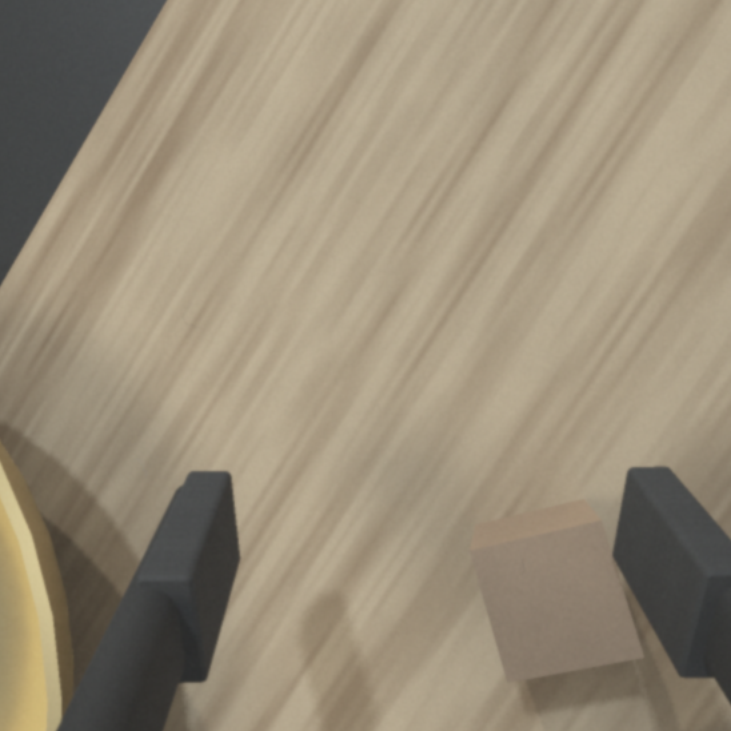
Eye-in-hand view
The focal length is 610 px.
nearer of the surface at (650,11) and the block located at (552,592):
block located at (552,592)
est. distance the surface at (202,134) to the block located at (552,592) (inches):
5.3
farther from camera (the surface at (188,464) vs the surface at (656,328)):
surface at (188,464)
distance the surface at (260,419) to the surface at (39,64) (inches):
4.7
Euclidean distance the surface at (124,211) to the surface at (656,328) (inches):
5.2
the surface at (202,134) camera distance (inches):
6.2
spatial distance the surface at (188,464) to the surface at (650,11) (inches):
5.9
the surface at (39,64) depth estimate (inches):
6.7
